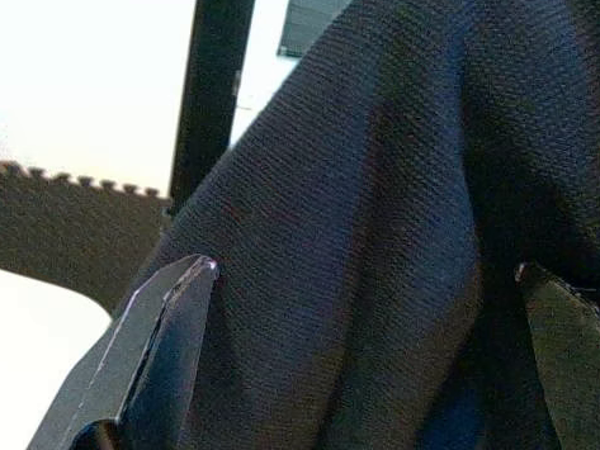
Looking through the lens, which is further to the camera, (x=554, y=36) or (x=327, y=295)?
(x=327, y=295)

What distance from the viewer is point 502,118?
0.09 m

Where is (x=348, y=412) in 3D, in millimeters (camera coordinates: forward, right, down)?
(110, 10, 40)

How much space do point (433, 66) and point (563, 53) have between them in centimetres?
2.2

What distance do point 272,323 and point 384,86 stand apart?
0.05 metres

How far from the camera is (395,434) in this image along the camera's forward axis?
0.355 ft

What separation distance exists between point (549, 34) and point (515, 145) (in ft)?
0.06

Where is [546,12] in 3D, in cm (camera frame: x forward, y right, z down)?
(8.3, 4.2, -3.7)

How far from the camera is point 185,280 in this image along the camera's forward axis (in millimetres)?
97

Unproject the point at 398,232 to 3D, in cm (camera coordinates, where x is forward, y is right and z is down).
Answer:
(9.8, 1.9, 0.1)

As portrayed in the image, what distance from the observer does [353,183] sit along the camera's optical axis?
0.323ft

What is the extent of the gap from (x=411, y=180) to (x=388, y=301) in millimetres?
25

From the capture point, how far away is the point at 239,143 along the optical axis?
0.361 feet

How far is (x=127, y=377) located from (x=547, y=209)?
7.5cm

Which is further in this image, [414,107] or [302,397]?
[302,397]

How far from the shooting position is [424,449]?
113 millimetres

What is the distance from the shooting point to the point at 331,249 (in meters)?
0.10

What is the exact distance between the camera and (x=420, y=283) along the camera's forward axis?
3.85 inches

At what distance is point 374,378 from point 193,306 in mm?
40

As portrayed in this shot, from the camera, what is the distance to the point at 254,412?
11.3 centimetres

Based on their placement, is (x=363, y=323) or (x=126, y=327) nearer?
(x=126, y=327)
